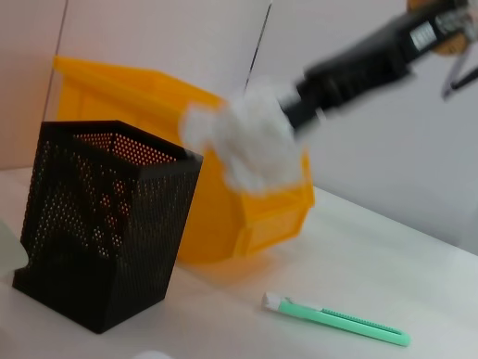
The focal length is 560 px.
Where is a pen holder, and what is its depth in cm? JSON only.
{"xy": [114, 185], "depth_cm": 31.5}
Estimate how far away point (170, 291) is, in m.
0.418
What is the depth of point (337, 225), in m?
0.715
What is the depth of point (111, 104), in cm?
46.0
